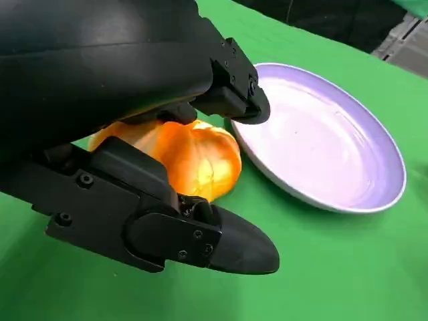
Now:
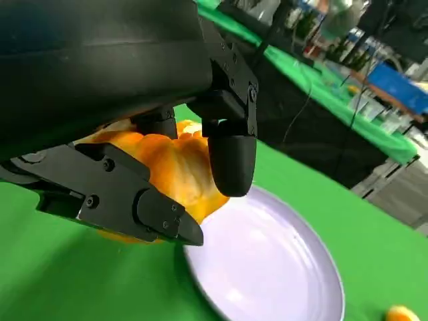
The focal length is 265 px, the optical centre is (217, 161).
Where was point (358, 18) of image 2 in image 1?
out of view
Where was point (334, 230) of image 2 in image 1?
[370, 99]
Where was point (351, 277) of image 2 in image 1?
[396, 140]
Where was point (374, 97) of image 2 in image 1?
out of view
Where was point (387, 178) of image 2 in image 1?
[404, 39]
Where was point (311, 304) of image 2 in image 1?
[369, 171]
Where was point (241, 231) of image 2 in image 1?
[286, 116]
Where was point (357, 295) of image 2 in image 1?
[405, 155]
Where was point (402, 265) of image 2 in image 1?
out of view
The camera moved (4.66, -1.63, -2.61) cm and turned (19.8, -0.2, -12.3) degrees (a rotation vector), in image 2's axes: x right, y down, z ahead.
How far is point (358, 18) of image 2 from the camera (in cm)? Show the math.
Match in image 1: out of view, so can't triangulate
Depth by eye ≈ 137.4 cm
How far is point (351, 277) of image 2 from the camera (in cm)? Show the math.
Match in image 1: (396, 140)
Lens distortion: small
With the camera's turn undone = (396, 140) rotated by (-19.8, 0.2, 12.3) degrees = (398, 275)
Disparity in x = 398 − 351 = 47 px
Pixels from centre = 398 − 217 = 181 px
Depth = (focal length × move right − pixels from centre × move ahead) / disparity = (265 × 4.66 − 181 × (-2.61)) / 47 = (1234.9 − (-472.41)) / 47 = 1707.31 / 47 = 36.3 cm
